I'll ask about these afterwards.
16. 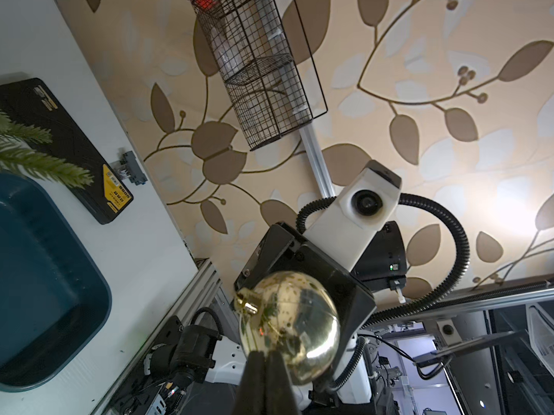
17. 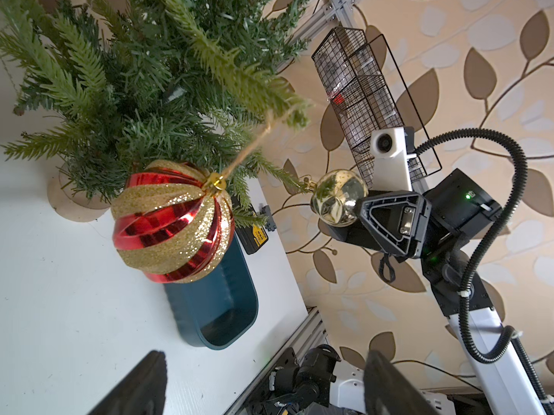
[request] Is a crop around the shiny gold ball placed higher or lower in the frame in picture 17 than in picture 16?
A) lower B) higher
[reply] B)
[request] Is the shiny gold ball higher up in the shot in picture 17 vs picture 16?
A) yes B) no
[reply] A)
